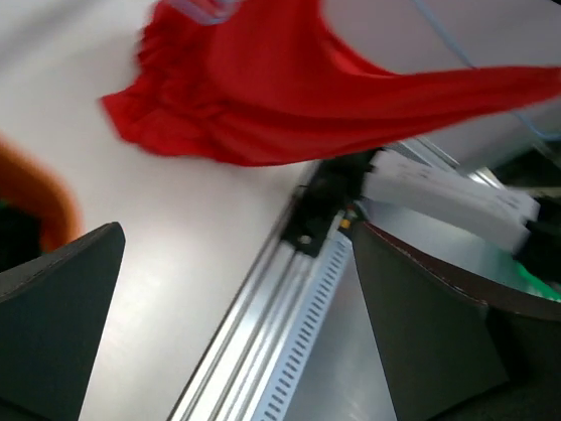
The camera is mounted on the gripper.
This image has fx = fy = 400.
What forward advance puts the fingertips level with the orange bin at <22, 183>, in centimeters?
17.1 cm.
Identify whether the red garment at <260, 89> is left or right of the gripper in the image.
Right.
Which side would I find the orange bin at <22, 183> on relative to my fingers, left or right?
Left.
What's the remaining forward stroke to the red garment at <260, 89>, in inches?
11.6 in.
